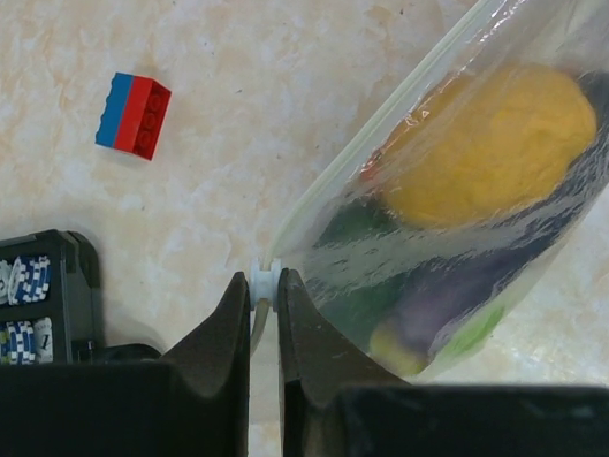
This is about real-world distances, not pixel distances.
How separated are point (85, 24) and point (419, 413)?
0.521 m

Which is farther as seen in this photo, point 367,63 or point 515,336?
point 367,63

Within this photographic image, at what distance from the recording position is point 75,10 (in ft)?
1.518

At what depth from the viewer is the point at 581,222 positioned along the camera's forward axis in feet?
1.116

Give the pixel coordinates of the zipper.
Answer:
(417,88)

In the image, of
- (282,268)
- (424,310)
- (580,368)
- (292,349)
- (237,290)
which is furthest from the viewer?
(580,368)

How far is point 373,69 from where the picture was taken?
384 mm

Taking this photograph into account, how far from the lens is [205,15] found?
42.6 centimetres

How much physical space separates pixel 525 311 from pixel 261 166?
21.7cm

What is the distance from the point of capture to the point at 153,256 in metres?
0.416

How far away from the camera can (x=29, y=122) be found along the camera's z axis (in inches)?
18.29

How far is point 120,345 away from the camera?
15.21 inches

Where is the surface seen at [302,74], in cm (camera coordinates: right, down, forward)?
(-0.3, -12.4, 39.8)

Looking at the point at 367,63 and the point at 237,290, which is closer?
the point at 237,290

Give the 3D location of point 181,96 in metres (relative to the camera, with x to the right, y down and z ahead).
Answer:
(-0.108, -0.115, 0.424)

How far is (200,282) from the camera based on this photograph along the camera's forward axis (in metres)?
0.404

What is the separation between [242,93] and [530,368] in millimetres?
295

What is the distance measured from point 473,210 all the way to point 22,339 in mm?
353
